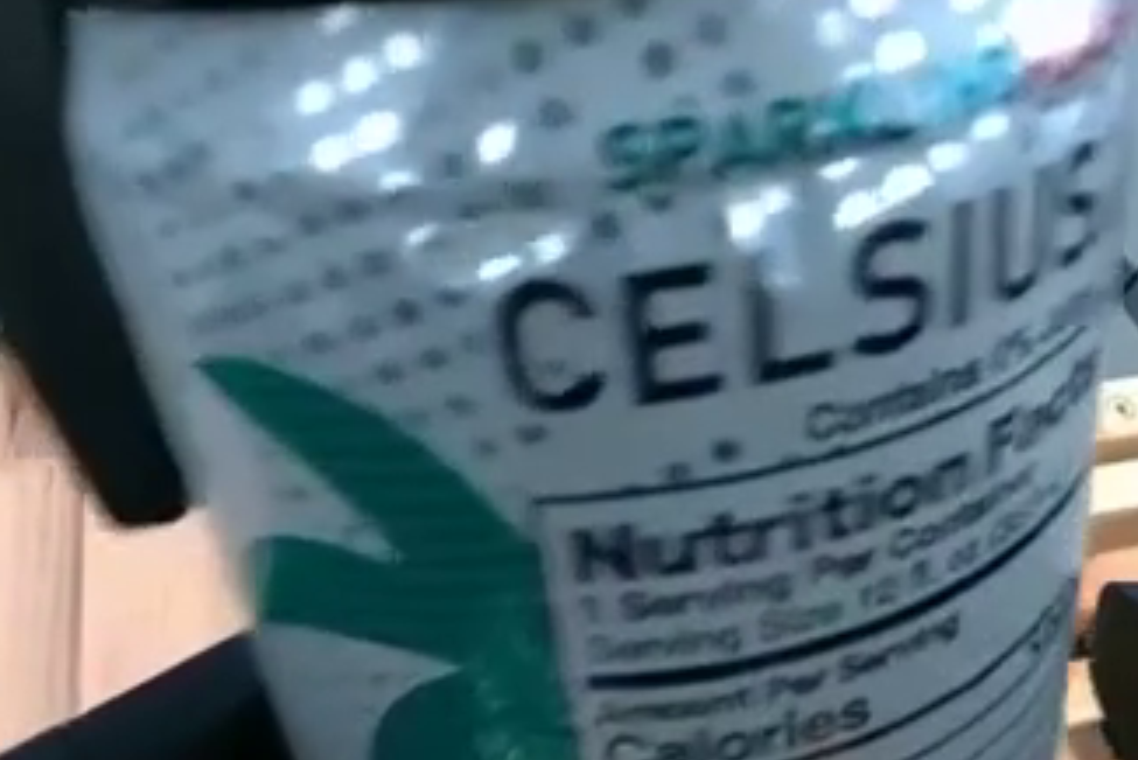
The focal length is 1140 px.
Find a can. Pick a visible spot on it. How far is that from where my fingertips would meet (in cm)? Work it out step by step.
Where the fingertips would meet: at (745, 626), depth ~ 10.9 cm
Can: at (649, 460), depth ~ 5.3 cm
Ahead = object depth - fingertip depth = 5.3 - 10.9 = -5.6 cm
Right of the fingertips ~ -1.0 cm
Down from the fingertips ~ -1.7 cm
Total distance = sqrt(ahead**2 + right**2 + down**2) = sqrt((-5.6)**2 + (-1.0)**2 + (-1.7)**2) = 5.9 cm
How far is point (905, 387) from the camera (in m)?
0.054
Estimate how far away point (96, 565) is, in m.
0.451
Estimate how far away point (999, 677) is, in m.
0.069
